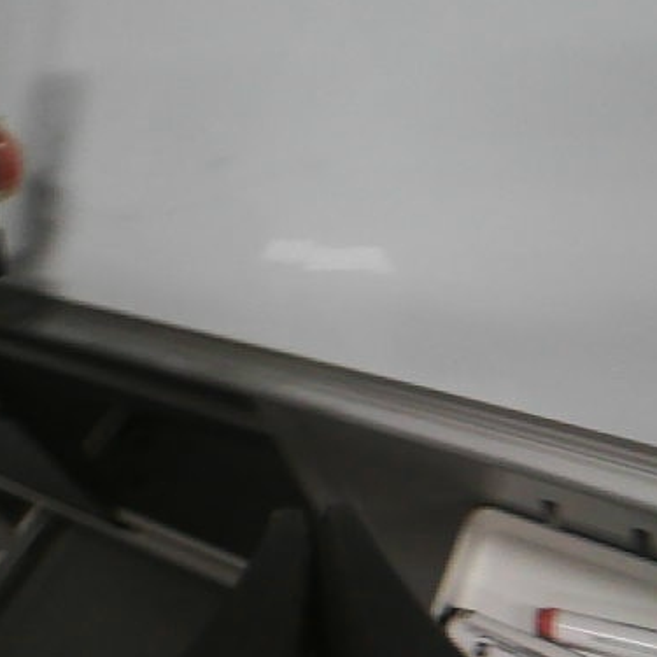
If the image were cropped to keep only x >= width / 2, would the part of the whiteboard at (556, 176) be cut out? Answer: no
Which vertical edge of the picture, left or right, is nearest to the whiteboard at (556, 176)? Answer: right
